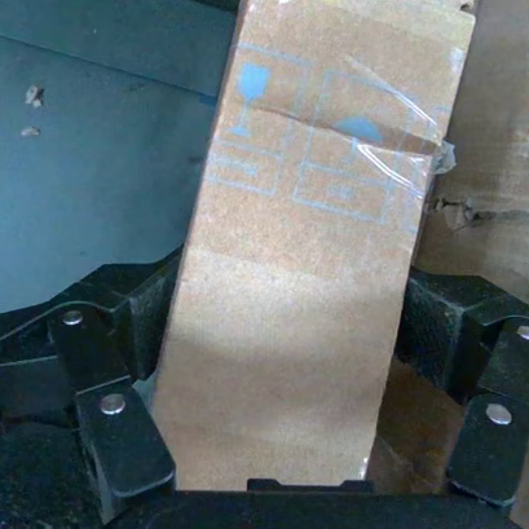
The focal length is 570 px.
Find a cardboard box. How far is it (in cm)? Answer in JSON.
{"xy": [353, 36], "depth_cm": 12.6}
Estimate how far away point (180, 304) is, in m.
0.127
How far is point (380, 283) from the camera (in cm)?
12.9
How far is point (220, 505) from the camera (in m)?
0.070
